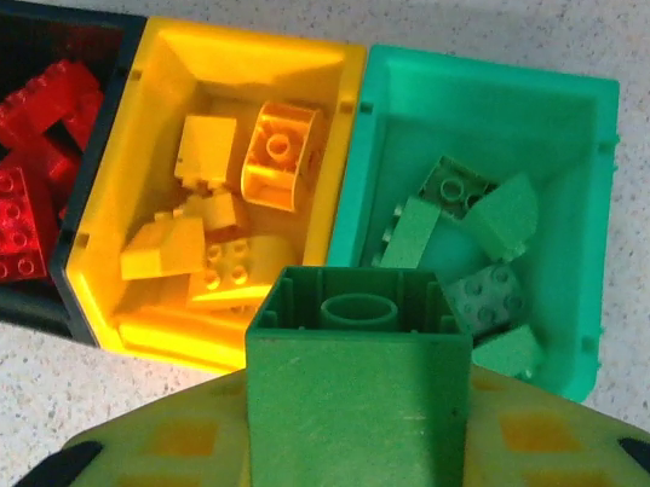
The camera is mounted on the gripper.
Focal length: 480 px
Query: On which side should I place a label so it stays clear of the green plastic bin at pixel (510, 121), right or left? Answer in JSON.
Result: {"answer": "left"}
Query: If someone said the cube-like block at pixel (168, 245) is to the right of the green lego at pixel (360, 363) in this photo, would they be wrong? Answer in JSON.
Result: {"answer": "yes"}
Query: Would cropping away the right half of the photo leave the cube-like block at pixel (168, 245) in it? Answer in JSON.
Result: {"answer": "yes"}
